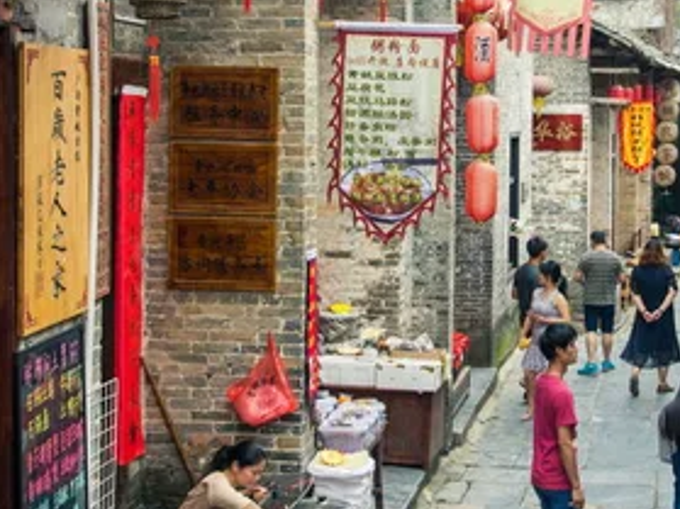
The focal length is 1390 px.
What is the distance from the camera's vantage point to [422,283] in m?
13.9

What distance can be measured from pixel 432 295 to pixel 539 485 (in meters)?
5.68

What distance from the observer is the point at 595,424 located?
13.5 meters

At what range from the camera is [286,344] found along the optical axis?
9.14m

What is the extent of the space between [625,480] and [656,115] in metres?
19.2

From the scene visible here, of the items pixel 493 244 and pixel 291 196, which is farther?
pixel 493 244

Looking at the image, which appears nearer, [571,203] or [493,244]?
[493,244]

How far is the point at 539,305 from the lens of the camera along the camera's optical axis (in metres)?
13.3

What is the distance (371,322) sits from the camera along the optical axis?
12524mm

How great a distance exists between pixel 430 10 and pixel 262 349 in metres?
5.52

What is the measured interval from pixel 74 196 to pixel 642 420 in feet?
30.7

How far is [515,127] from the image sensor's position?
718 inches

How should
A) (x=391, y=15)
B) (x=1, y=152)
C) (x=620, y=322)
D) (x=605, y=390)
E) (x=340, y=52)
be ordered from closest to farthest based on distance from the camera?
(x=1, y=152) → (x=340, y=52) → (x=391, y=15) → (x=605, y=390) → (x=620, y=322)

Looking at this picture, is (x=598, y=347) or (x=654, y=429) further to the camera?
(x=598, y=347)

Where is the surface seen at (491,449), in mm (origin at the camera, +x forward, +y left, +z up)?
(12961, -1403, -1806)

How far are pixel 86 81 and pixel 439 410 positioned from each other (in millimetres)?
6760

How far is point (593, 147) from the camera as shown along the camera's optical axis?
84.6 feet

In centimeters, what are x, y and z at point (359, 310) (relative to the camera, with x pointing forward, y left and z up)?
(1254, -18, -50)

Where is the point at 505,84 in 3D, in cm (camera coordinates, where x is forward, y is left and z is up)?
(1740, -209, 215)

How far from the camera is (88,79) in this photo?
5.55 meters

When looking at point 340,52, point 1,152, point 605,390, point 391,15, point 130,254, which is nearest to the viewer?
point 1,152

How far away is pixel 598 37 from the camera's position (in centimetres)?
2501

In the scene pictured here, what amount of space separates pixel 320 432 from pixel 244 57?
2.70m
